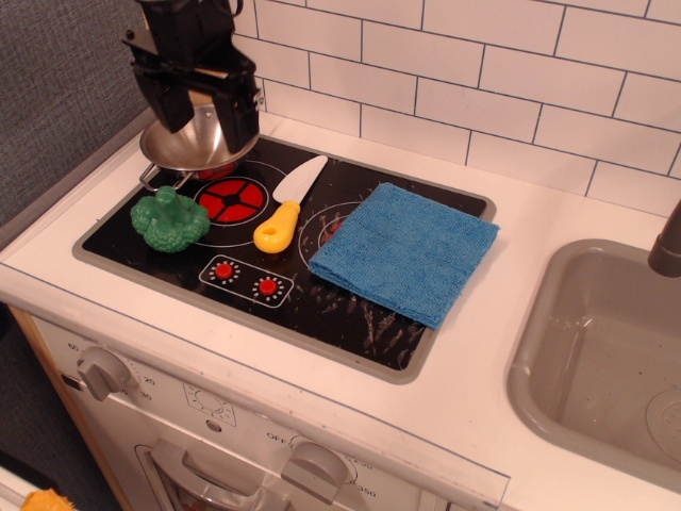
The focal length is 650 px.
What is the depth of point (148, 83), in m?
0.42
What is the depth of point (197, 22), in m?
0.38
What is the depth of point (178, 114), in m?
0.46
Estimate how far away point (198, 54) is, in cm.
39.4
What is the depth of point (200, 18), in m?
0.39
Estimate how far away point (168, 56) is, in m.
0.40
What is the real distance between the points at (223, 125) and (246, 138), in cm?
2.5
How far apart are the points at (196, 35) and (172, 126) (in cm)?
8.6
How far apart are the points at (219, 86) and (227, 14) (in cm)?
4.5
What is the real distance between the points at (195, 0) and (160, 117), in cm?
9.8
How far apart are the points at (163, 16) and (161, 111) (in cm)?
8.1
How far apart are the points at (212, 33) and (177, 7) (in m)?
0.04
